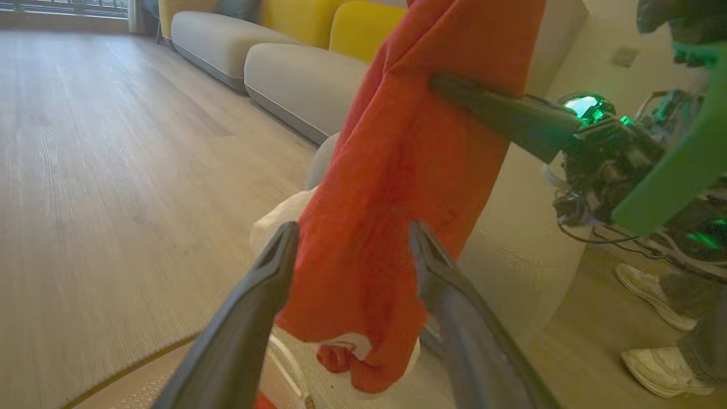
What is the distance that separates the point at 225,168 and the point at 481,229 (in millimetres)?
960

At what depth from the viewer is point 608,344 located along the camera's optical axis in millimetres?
755

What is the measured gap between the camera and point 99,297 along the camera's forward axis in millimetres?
564

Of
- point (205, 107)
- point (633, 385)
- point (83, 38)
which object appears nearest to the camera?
point (633, 385)

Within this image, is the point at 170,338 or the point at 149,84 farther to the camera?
the point at 149,84

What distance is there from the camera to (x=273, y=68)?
1.429m

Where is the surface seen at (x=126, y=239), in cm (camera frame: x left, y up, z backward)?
(60.3, -11.5, -70.0)

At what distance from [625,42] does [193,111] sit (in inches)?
89.15

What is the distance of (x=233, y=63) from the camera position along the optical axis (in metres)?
1.695

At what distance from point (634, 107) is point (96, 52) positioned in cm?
347.8

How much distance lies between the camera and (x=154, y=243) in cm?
70.7

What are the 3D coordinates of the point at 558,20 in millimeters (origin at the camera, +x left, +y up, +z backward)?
(-1007, 893, -1360)

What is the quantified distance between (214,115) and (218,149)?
0.399 metres

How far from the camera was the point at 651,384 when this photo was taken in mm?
638

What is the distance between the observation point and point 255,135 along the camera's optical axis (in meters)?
1.359

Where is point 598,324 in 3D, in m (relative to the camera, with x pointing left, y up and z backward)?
(-0.727, -0.394, -0.811)

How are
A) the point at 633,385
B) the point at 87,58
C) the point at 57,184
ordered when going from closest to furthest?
the point at 633,385, the point at 57,184, the point at 87,58

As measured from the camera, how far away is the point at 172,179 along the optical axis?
94.1cm

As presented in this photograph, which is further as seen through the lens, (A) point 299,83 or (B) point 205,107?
(B) point 205,107

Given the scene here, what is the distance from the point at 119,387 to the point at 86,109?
1437mm

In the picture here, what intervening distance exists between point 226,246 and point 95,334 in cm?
31.3

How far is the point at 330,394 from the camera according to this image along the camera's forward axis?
511 mm

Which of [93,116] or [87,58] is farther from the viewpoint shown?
[87,58]
